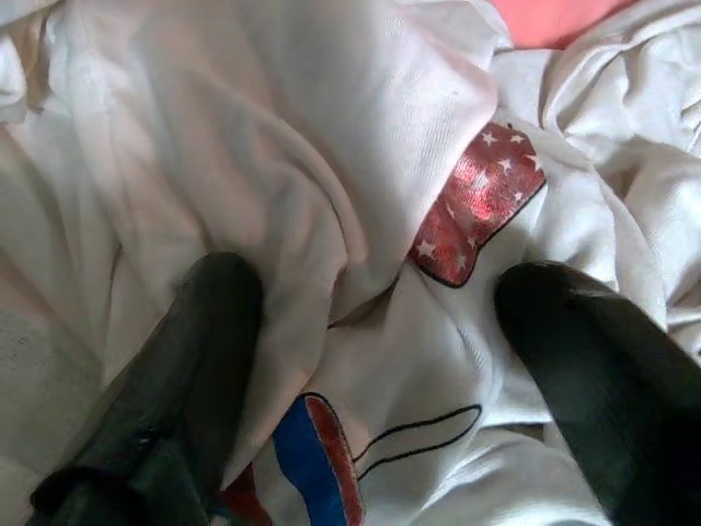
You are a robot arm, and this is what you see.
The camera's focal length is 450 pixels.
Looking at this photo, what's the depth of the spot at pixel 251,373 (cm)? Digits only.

8.3

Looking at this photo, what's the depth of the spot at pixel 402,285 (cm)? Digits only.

9.1

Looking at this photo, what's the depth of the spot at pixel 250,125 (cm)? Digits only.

9.2

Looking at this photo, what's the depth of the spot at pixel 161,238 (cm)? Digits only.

9.5

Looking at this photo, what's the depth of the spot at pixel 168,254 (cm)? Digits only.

9.4

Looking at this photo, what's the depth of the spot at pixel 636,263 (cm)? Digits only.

11.5

